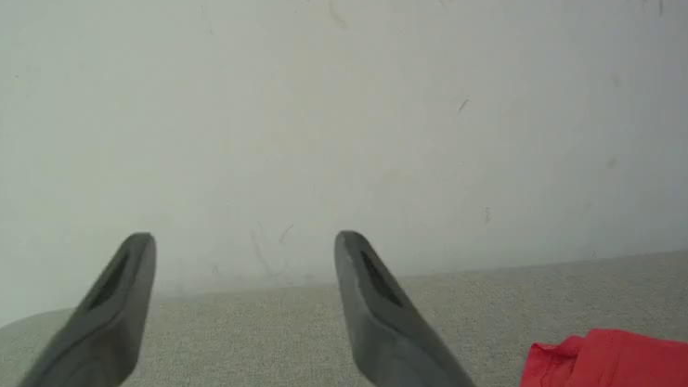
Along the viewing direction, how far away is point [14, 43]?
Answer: 36.3 cm.
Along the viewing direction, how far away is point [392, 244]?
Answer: 49.2 cm.
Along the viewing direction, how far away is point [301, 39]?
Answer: 38.9 cm.
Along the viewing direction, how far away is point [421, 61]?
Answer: 41.2 cm.
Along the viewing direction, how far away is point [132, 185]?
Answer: 43.1 cm.
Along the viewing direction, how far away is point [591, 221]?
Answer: 50.9 cm.
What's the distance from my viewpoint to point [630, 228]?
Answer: 51.9 cm.
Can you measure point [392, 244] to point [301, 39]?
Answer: 22.8 cm.
